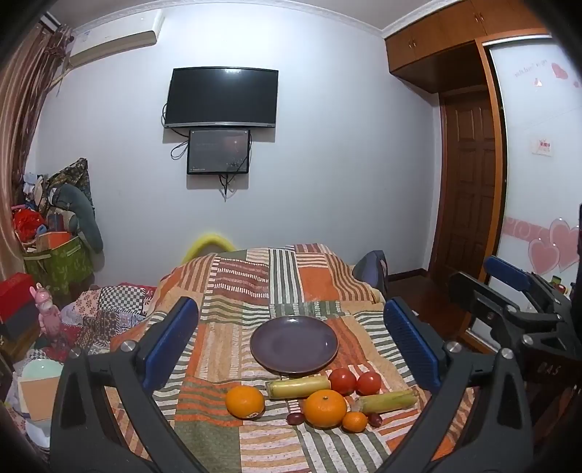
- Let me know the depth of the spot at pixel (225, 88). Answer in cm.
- about 114.2 centimeters
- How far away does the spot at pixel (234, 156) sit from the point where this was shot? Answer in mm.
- about 1273 millimeters
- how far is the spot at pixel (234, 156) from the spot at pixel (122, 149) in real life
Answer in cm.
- about 80.0 centimeters
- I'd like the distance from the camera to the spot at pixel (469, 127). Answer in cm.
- about 138.4 centimeters
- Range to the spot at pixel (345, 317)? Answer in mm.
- about 552 millimeters
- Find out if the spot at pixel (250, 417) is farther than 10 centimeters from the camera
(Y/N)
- Y
